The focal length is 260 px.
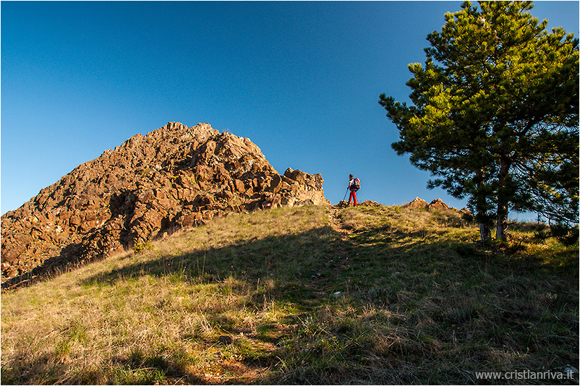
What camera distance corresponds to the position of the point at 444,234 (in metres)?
9.80

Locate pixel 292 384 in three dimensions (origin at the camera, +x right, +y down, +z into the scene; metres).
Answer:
(0.03, 2.17, 2.93)

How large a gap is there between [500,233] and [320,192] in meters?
18.6

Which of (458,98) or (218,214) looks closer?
(458,98)

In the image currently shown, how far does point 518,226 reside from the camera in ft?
35.0

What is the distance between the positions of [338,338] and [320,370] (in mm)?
696

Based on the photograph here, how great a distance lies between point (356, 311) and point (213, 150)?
111 ft

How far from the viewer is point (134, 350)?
3.42m

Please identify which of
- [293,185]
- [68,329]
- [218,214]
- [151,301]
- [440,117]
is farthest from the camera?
[293,185]

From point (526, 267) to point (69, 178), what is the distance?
54.2 meters

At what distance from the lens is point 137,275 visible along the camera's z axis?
29.6 ft

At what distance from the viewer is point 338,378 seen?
2.97 metres

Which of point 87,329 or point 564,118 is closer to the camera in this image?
point 87,329

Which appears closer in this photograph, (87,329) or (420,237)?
(87,329)

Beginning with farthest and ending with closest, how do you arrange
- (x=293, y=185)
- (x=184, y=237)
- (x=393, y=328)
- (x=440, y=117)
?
(x=293, y=185) > (x=184, y=237) > (x=440, y=117) > (x=393, y=328)

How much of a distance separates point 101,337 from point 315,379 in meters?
3.22

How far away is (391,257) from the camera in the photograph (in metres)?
8.30

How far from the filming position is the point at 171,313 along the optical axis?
4957 millimetres

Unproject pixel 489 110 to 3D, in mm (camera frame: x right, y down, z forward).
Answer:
(5208, -2138, 6754)

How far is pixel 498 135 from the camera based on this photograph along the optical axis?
6586mm

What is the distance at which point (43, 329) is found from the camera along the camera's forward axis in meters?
4.52

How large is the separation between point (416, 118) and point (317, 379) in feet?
23.0

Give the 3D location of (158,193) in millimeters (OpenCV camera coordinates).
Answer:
(-13226, 36, 25984)
